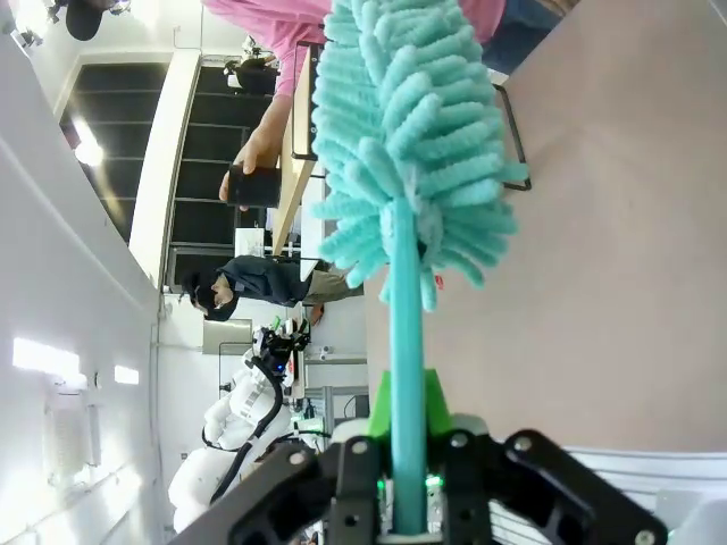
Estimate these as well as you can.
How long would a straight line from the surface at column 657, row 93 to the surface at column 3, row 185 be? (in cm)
About 243.2cm, straight-line.
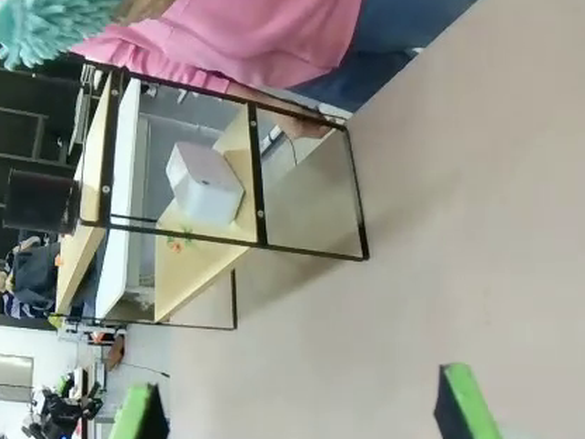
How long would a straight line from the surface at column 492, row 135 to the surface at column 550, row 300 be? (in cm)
About 17.8cm, straight-line.
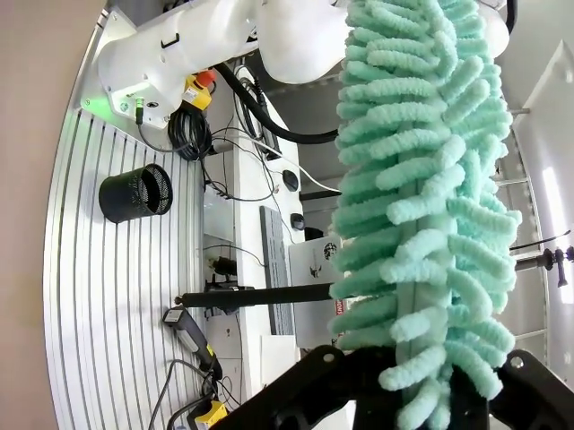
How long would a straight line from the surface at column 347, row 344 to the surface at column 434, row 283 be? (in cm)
About 3.5cm, straight-line.
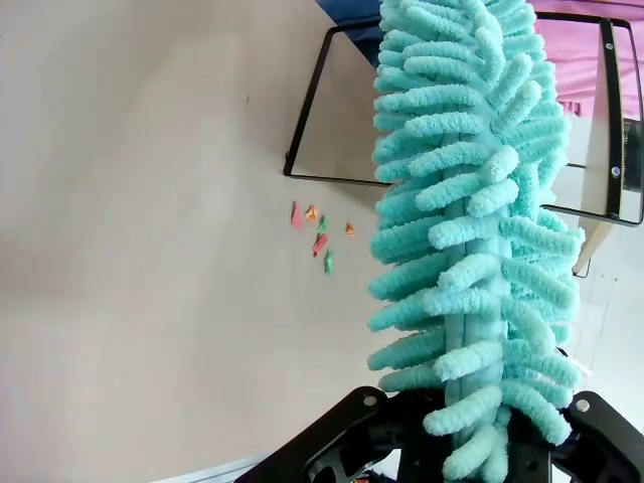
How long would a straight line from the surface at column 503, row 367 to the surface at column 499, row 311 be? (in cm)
About 1.6cm, straight-line.
